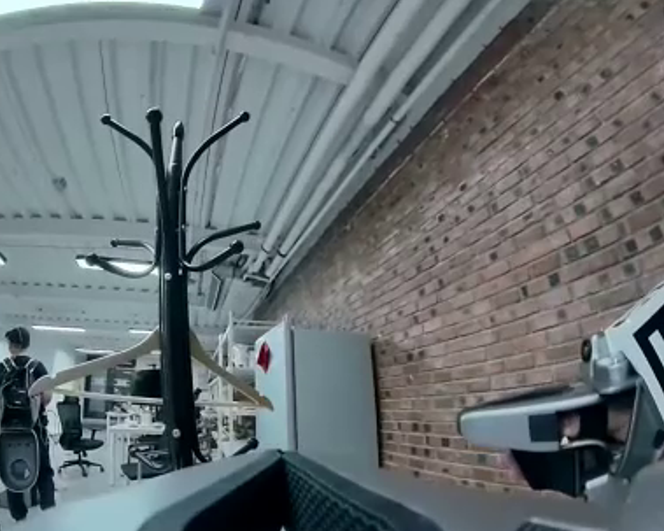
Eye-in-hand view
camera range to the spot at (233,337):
2.48 m
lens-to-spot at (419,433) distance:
1.11 m
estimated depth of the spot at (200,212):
2.50 m
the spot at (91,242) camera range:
2.26 m
